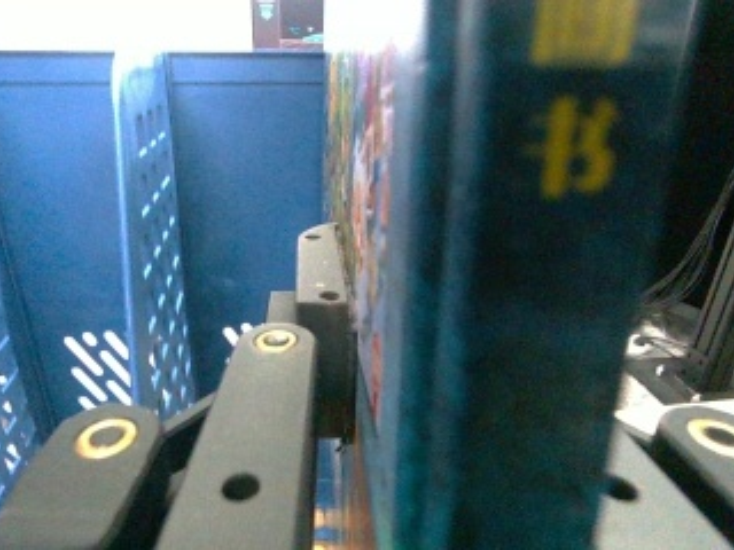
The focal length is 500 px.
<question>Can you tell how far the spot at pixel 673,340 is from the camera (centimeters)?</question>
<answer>It's about 154.8 cm away.</answer>
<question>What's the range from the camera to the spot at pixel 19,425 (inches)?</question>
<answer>About 9.1 in from the camera.</answer>
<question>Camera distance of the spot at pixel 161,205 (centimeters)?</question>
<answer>Somewhere near 19.1 cm.</answer>
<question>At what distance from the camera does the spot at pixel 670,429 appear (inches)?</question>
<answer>Depth: 2.6 in.</answer>
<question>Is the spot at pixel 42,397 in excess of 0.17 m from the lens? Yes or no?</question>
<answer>yes</answer>
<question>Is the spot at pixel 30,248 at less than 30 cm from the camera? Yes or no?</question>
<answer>yes</answer>
